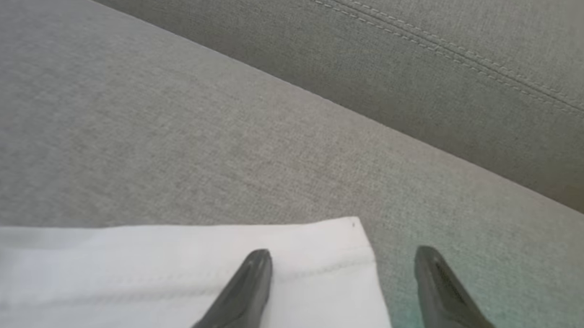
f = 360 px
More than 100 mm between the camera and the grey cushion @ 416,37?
Yes.
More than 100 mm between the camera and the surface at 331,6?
Yes.
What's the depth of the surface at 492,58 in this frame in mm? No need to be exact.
Roughly 250 mm.
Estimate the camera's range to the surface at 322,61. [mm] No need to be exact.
Roughly 284 mm.
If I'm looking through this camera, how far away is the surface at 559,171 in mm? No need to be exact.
Roughly 257 mm.
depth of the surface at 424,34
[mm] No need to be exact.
Roughly 258 mm.
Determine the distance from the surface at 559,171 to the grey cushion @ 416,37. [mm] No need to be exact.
Roughly 152 mm.
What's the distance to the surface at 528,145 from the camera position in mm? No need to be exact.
Roughly 256 mm.
